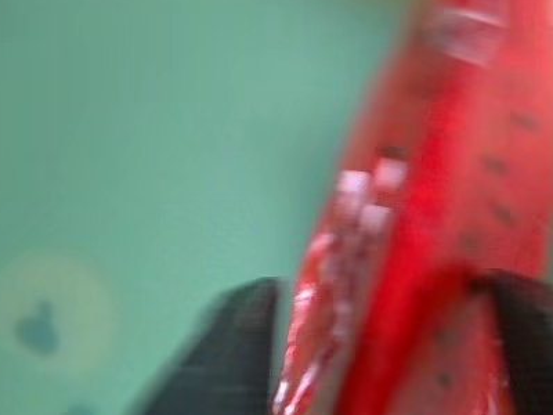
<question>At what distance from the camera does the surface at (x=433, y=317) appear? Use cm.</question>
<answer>8.5 cm</answer>
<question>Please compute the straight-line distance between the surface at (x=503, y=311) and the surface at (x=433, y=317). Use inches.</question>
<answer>0.4 in</answer>
